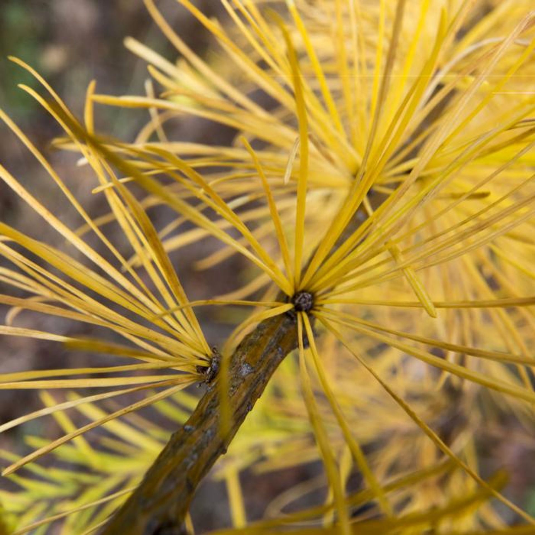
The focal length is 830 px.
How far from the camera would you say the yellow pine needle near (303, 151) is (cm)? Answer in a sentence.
The yellow pine needle near (303, 151) appears at a camera distance of 8.3 centimeters.
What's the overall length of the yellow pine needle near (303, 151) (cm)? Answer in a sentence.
At its longest, the yellow pine needle near (303, 151) measures roughly 2.7 centimeters.
